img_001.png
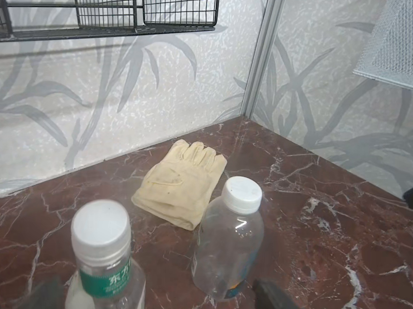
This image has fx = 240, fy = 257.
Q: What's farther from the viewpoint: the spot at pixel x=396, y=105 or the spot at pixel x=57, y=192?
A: The spot at pixel x=396, y=105
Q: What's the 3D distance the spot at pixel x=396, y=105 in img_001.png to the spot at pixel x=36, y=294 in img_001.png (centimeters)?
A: About 74.9 centimetres
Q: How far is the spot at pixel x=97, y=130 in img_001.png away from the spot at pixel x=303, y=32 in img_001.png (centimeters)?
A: About 59.3 centimetres
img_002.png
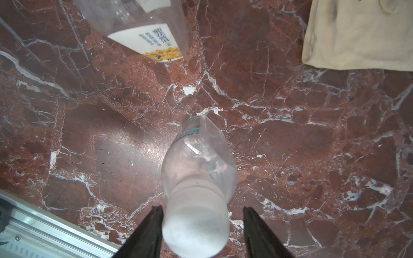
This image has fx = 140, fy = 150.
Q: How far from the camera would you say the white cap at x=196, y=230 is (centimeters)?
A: About 7.9 centimetres
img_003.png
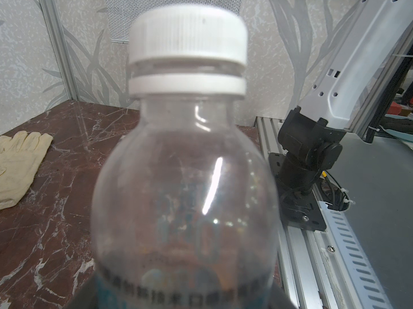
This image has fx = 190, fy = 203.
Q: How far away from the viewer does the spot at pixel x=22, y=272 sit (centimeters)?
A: About 23.5 centimetres
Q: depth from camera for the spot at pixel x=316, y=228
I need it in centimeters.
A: About 36.7 centimetres
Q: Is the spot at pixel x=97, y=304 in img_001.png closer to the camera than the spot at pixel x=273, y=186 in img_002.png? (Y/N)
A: Y
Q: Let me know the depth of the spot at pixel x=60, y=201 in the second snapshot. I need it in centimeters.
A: About 28.3 centimetres
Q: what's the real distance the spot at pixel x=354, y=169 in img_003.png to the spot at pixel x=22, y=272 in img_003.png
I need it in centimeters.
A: About 68.7 centimetres
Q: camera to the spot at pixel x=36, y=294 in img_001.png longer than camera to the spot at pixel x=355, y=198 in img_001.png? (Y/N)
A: N
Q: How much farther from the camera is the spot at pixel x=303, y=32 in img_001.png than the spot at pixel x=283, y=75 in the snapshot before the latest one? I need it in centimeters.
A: 50.3 centimetres
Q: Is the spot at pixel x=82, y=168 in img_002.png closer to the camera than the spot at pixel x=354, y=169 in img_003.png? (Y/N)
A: Y
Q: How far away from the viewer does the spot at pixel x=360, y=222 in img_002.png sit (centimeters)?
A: About 27.9 centimetres
